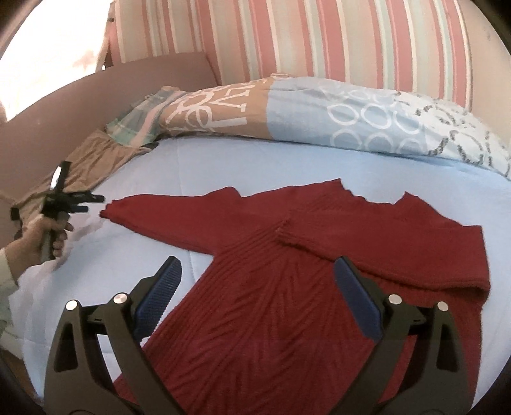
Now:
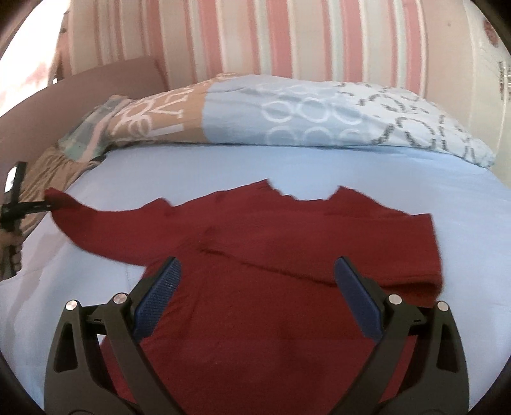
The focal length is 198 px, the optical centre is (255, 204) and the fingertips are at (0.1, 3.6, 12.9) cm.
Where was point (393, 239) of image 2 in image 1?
[449, 246]
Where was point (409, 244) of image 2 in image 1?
[462, 252]
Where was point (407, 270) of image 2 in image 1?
[460, 276]
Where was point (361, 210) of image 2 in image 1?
[421, 217]
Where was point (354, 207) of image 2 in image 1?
[417, 213]
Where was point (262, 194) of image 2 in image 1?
[335, 193]
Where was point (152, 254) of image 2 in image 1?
[222, 242]
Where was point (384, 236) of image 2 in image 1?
[442, 243]
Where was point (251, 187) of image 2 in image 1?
[325, 185]
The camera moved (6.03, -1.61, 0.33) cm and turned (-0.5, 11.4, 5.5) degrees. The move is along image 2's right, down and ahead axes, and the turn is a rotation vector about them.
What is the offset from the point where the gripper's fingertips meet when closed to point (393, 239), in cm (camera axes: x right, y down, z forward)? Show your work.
Same point in image 1: (449, 246)
Lens distortion: too large to triangulate
Depth by eye ≈ 24.9 cm
Right of the camera ≈ 21.3 cm
Down from the camera ≈ 5.4 cm
From the fingertips = (right, down, depth) - fingertips = (21.3, 5.4, 24.9) - (0.1, 3.6, 12.9) = (21.2, 1.8, 12.0) cm
Is that point where the fingertips would close? no
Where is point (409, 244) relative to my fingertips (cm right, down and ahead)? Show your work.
Same point in image 1: (462, 252)
Lens distortion: too large to triangulate
Depth by eye ≈ 22.9 cm
Right of the camera ≈ 23.5 cm
Down from the camera ≈ 6.1 cm
From the fingertips = (right, down, depth) - fingertips = (23.5, 6.1, 22.9) - (0.1, 3.6, 12.9) = (23.4, 2.5, 10.0) cm
Is that point where the fingertips would close? no
